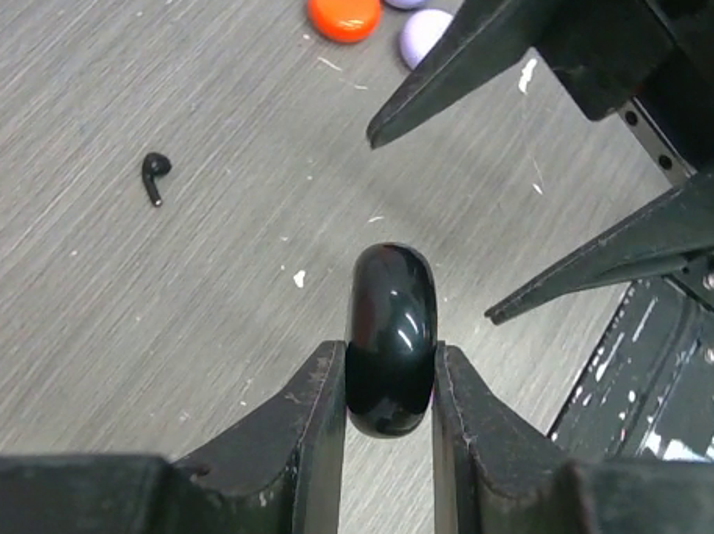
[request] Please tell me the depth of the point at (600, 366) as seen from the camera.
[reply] 0.412 metres
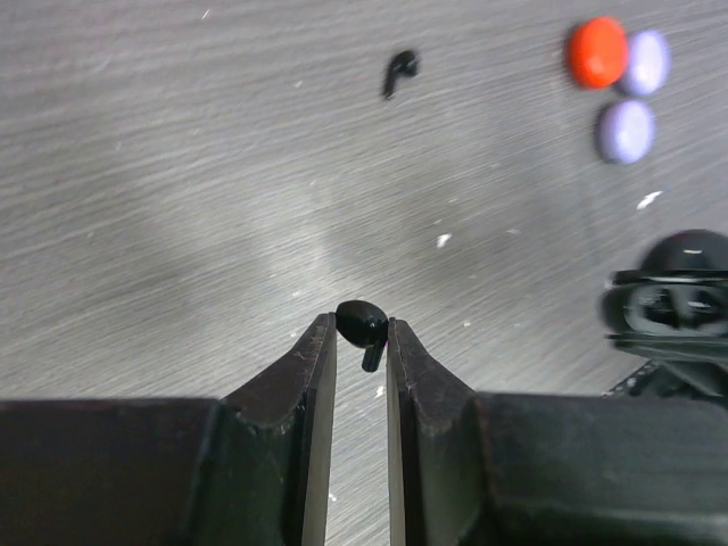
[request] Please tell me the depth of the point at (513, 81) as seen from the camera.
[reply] 0.310 metres
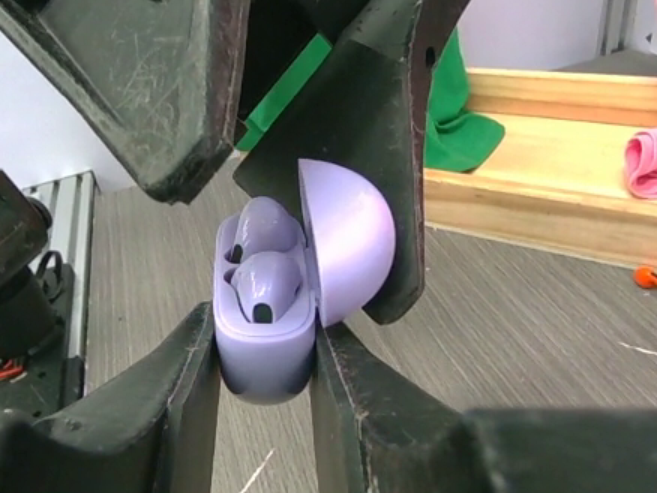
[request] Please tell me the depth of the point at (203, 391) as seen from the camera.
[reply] 0.107 metres
